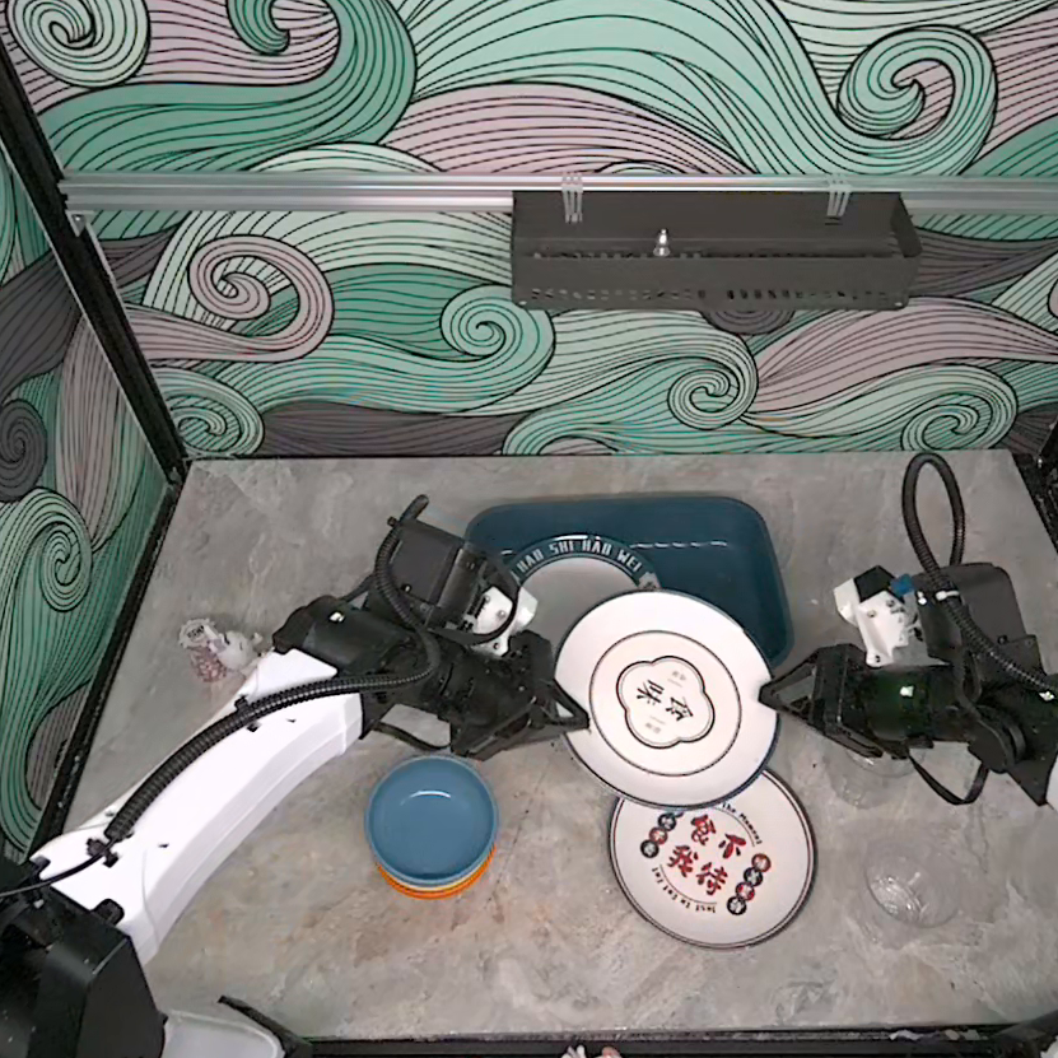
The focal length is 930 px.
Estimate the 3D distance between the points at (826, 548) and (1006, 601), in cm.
52.3
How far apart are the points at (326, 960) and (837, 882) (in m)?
0.480
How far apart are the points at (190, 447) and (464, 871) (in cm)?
76.1
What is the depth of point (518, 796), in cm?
93.8
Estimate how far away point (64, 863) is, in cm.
43.3
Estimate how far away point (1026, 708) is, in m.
0.575
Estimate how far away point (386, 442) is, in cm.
125.4
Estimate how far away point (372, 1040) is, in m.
0.795
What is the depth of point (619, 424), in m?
1.251
